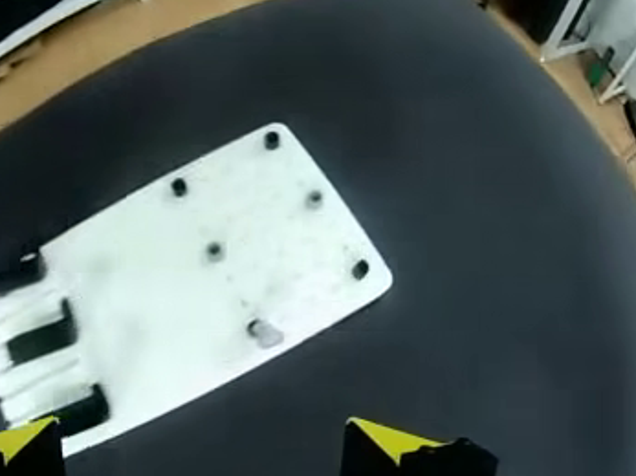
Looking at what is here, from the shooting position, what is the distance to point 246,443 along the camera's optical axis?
0.220 meters

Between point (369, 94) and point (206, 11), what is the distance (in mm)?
1538

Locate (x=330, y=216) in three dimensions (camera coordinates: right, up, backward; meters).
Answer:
(0.010, 0.015, -0.283)

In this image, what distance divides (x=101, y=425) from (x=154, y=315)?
0.282ft

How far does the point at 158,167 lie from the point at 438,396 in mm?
275

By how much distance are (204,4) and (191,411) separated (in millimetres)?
1811

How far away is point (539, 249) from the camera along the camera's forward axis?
30.2 cm

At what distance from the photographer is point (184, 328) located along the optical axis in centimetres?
23.9

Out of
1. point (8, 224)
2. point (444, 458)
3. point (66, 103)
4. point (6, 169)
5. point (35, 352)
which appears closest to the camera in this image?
point (444, 458)

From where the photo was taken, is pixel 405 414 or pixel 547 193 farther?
pixel 547 193

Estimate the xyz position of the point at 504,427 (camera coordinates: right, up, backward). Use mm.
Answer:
(149, -130, -242)

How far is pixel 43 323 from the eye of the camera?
226 millimetres

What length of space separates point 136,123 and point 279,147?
132 millimetres

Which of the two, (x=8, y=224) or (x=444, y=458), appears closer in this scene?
(x=444, y=458)

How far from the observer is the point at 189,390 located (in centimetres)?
22.4

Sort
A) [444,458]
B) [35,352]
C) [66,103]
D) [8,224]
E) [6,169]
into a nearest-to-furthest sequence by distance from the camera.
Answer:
[444,458]
[35,352]
[8,224]
[6,169]
[66,103]

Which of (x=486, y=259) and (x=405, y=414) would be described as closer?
(x=405, y=414)

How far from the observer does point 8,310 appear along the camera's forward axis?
0.225 metres

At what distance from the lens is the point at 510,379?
256mm

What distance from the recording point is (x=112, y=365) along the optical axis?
0.730 ft

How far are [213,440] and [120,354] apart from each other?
0.086 meters

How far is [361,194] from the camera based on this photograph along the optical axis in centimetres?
29.9

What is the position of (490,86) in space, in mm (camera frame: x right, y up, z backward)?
(196, 166, -373)
